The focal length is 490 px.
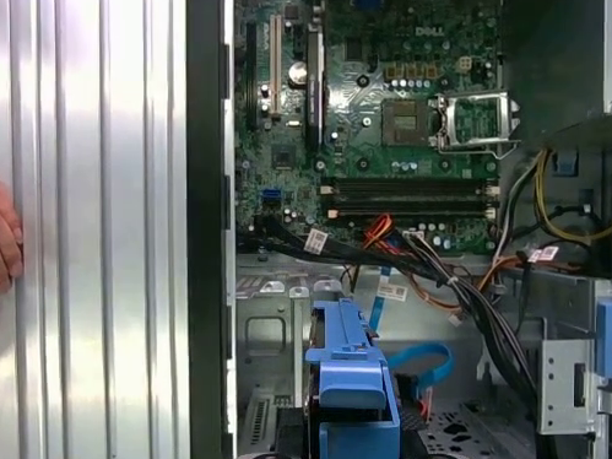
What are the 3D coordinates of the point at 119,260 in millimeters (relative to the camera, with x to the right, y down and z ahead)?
(-172, 29, 452)

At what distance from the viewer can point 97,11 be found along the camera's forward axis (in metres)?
0.450

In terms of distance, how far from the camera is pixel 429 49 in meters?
0.441

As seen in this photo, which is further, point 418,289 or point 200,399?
point 418,289

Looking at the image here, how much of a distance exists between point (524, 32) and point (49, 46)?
0.420m

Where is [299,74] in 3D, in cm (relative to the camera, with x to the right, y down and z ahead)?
(-0.5, -13.6, 43.3)

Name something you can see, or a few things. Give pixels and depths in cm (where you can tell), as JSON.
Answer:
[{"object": "carrier", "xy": [348, 398], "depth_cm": 12.3}, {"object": "blue cable", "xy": [444, 368]}, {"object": "cage floor", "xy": [466, 426], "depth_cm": 42.1}]

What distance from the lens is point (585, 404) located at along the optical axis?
0.300 m

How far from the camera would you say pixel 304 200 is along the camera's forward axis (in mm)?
439

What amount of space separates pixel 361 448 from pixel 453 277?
0.276 meters

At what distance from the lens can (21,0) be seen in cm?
44.9

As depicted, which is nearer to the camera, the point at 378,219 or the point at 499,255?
the point at 378,219

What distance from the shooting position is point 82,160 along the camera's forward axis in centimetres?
45.0

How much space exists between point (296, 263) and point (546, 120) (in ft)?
0.778

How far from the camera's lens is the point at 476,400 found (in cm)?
46.1

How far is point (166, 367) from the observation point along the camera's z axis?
1.482ft

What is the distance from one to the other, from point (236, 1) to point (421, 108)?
19.0cm

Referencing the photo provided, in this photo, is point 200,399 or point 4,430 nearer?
point 200,399
